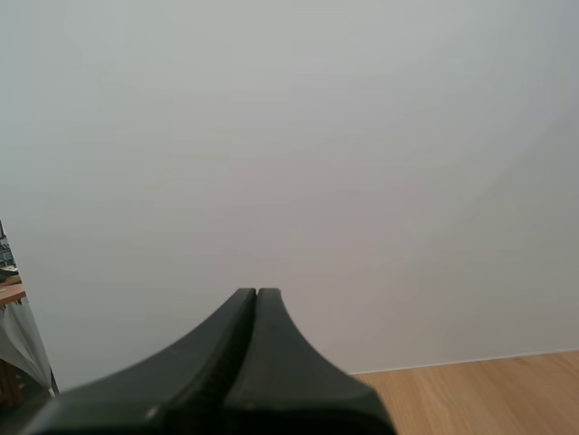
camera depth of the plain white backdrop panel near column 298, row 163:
44.4 centimeters.
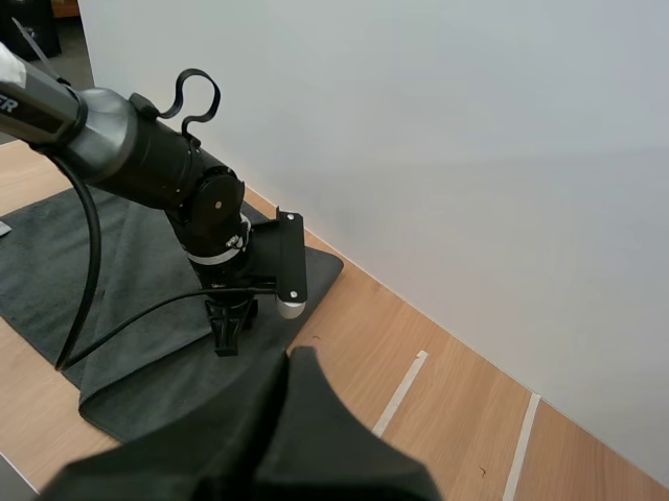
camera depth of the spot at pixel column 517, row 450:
50.8 centimeters.
